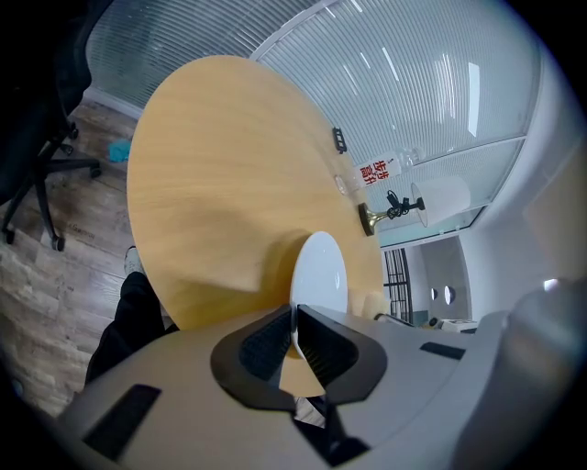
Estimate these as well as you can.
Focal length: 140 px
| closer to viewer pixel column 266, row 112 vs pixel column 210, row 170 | Pixel column 210, row 170. |
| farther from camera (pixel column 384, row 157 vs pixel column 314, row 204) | Pixel column 384, row 157. |
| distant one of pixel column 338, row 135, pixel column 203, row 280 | Pixel column 338, row 135. |
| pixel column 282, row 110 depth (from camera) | 231 mm. |
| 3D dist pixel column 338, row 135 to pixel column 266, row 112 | 522 mm. |
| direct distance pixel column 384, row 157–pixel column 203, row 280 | 380 mm. |
